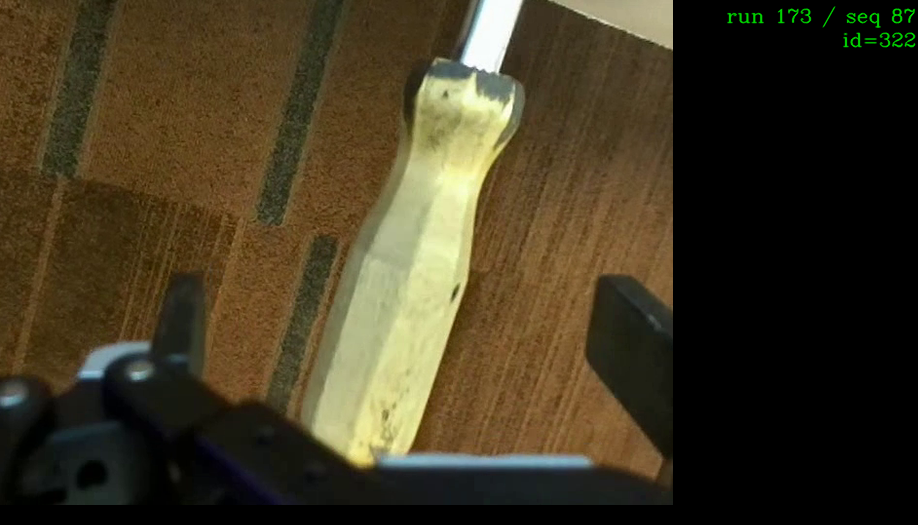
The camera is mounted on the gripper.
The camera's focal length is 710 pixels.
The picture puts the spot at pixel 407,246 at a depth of 21.3 centimetres.
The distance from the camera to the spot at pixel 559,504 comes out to 9.3 centimetres.
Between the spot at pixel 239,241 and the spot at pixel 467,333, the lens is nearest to the spot at pixel 239,241.
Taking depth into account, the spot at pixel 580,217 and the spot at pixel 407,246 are 122.3 centimetres apart.
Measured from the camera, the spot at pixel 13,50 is 89.7 centimetres away.
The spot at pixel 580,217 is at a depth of 136.0 centimetres.
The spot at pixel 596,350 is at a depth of 16.6 centimetres.
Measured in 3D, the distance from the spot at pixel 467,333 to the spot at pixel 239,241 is 48.1 centimetres.
